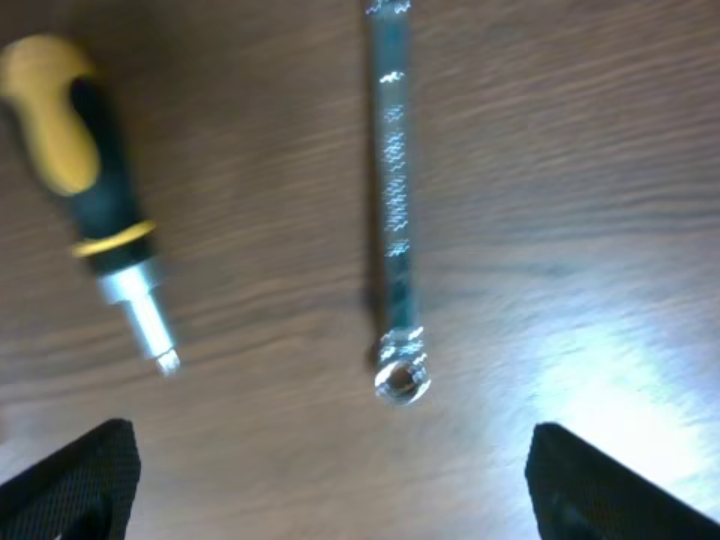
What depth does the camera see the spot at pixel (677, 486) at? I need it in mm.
Around 212 mm.

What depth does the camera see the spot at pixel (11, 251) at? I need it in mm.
Around 180 mm.

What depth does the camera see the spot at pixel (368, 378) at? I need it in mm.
Around 197 mm.

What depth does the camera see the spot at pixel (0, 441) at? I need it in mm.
Around 201 mm.

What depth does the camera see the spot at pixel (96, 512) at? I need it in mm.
Around 78 mm.

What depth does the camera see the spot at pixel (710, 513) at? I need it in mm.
Around 216 mm.

